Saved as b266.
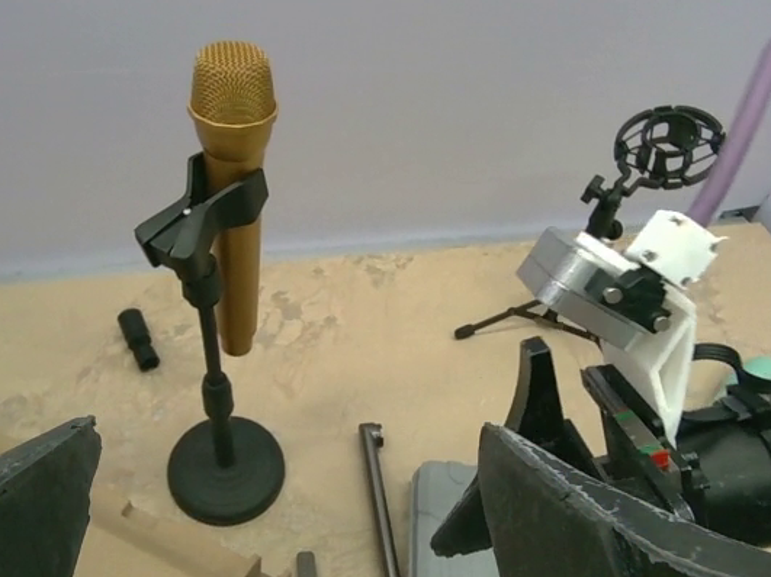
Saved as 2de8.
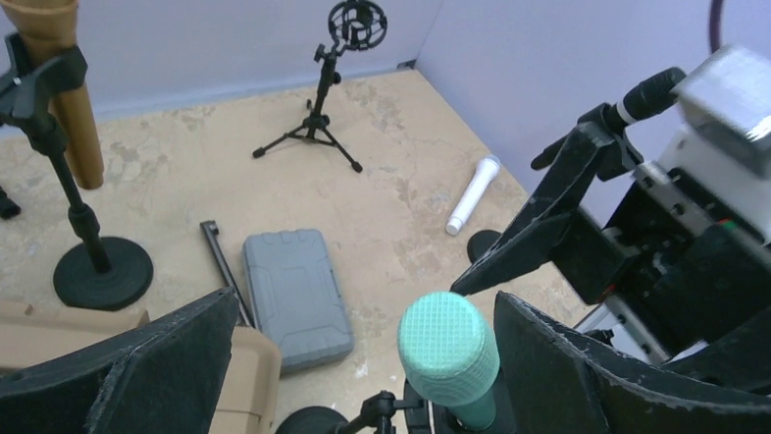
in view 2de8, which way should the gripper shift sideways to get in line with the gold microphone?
left
